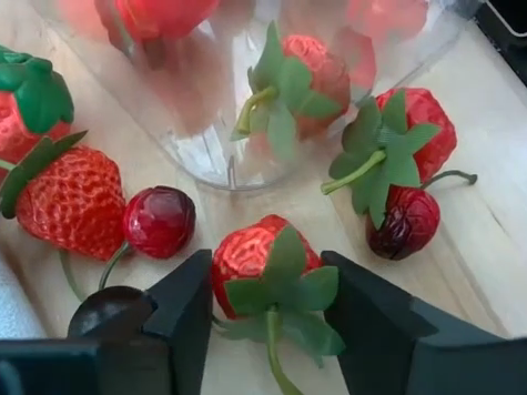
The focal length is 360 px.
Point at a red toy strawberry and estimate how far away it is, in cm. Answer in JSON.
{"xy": [275, 286], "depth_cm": 9.0}
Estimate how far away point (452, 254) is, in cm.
12.0
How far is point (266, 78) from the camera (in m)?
0.116
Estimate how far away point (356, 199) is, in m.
0.122
